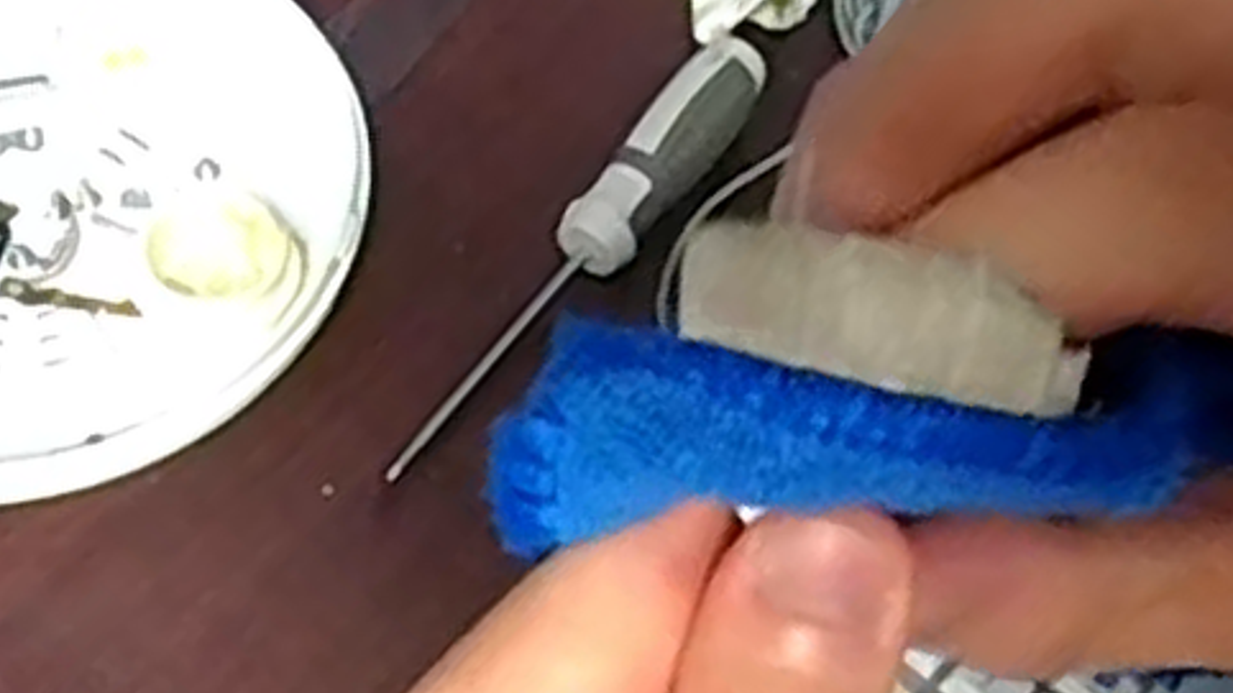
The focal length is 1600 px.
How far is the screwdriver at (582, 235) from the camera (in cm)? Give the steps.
Edges: (749, 43), (394, 485)
Real size across the view ≈ 16.6 cm
Size in pixels = √((749 - 394)² + (485 - 43)²) = 567 px
Distance = focal length × real size / size in pixels = 1600 × 16.6 / 567 = 46.8 cm
